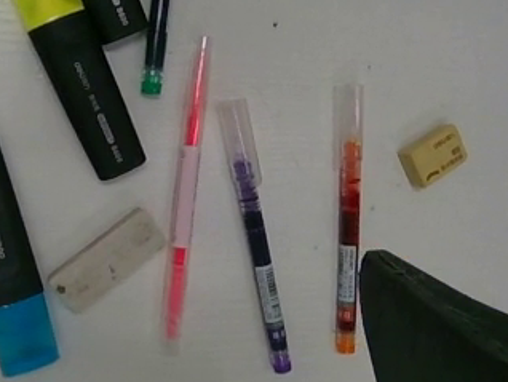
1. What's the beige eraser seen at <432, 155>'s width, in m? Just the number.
0.024
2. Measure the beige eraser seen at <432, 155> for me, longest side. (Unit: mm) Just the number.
35
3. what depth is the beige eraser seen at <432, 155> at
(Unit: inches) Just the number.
13.0
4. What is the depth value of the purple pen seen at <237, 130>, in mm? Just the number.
304
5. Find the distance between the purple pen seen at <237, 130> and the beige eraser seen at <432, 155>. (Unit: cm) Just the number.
10.9
